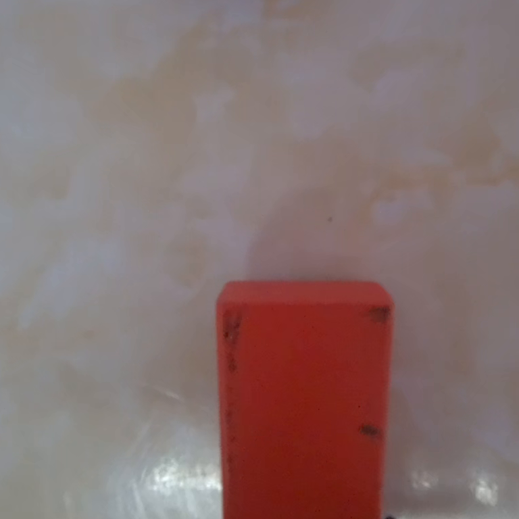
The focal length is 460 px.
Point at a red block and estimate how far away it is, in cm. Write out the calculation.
Position in the image: (286, 499)
Endpoints: (221, 449), (383, 449)
Size in pixels = 383 - 221 = 162 px
True size ≈ 2.8 cm
Depth = focal length · true size / size in pixels = 460 · 2.8 / 162 = 8.0 cm
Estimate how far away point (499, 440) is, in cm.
9.7
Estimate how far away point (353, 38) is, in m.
0.08
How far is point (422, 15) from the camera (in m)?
0.08
